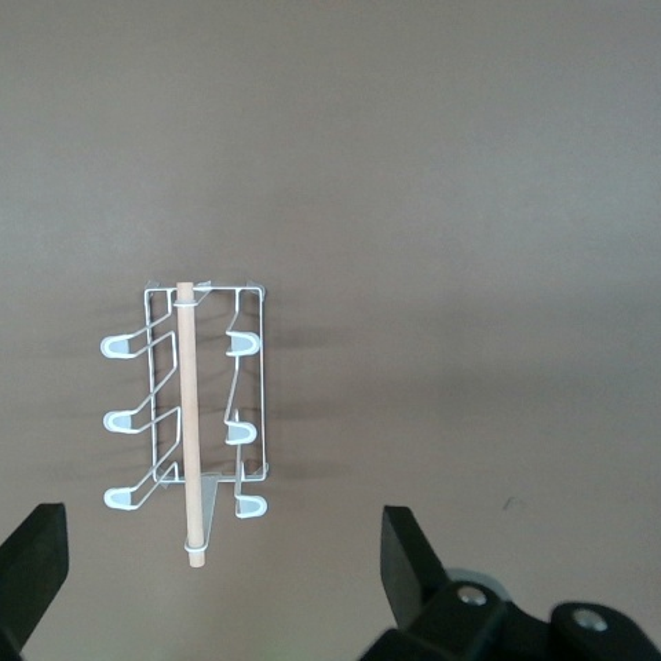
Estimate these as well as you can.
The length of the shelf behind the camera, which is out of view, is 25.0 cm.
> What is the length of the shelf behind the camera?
The shelf behind the camera is 25.0 cm long.
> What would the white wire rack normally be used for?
Holding or hanging small items
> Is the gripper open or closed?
The gripper is open.
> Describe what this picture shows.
A white wire rack with rounded hook-like ends and a wooden rod sits on a plain grey-brown surface, with black gripper fingers at the bottom of the view.
> Do you know how far the fingertips are from the holder at pixel 187,419? Use inches.
11.3
